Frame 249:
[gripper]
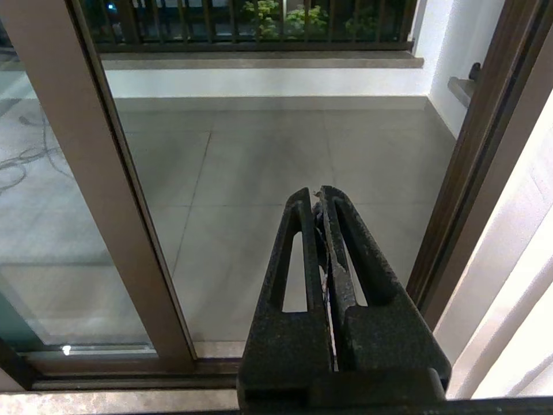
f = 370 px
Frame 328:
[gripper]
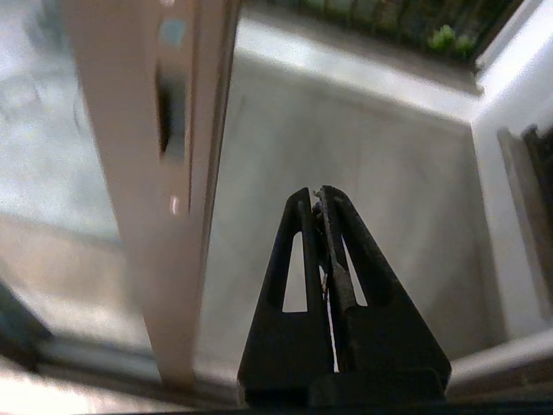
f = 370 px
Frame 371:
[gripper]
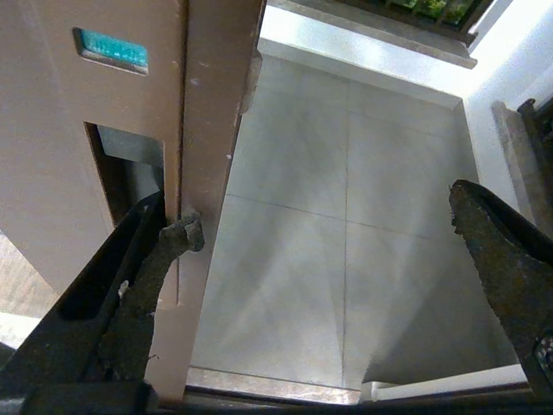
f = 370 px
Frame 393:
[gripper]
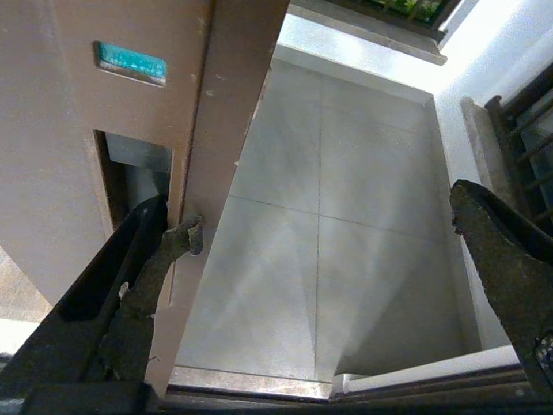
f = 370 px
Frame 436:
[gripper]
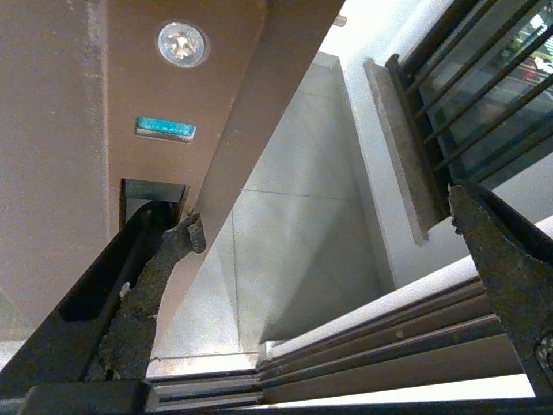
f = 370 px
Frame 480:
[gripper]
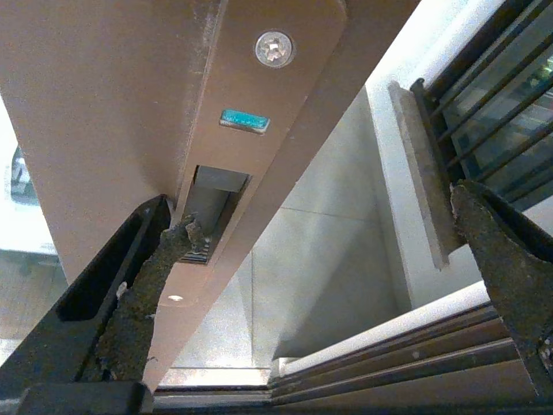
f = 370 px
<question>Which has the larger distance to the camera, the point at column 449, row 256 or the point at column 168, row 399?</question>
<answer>point at column 449, row 256</answer>
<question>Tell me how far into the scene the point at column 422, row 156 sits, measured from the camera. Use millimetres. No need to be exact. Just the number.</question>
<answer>1309</answer>
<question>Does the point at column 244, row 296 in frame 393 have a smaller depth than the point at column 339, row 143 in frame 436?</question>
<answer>Yes</answer>
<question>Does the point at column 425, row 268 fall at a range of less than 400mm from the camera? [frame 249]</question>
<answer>No</answer>
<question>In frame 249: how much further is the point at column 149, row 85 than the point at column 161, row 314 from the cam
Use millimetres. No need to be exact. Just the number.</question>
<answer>1144</answer>
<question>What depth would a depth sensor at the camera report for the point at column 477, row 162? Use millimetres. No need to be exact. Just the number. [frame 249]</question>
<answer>523</answer>
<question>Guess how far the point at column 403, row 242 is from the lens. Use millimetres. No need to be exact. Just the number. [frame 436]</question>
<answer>1327</answer>
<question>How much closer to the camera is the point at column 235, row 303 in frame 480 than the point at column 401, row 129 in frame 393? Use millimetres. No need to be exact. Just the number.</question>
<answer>436</answer>
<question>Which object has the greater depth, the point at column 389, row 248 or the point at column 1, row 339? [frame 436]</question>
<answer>point at column 389, row 248</answer>
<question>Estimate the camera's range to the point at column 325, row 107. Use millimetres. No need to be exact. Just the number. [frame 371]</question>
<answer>1572</answer>
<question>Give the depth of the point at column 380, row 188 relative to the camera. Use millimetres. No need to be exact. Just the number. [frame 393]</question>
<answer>1481</answer>
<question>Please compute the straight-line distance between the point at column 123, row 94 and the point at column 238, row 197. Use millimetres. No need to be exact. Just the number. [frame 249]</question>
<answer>1012</answer>
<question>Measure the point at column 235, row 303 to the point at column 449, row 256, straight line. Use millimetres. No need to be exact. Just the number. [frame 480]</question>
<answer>722</answer>
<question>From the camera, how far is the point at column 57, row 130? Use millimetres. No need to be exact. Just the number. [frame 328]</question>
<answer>1442</answer>
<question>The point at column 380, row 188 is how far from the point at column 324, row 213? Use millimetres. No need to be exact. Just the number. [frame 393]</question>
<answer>282</answer>
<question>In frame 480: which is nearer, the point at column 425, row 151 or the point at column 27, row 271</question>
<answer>point at column 27, row 271</answer>
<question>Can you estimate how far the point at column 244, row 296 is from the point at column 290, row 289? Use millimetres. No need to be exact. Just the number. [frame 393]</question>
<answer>157</answer>
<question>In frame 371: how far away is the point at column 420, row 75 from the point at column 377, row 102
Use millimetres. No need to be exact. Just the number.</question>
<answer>272</answer>
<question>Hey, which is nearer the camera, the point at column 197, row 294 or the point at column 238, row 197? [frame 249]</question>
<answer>point at column 197, row 294</answer>
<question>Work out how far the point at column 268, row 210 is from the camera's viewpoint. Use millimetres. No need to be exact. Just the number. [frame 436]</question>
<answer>1361</answer>
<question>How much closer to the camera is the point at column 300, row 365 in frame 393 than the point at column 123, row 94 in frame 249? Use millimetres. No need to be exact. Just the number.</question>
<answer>844</answer>
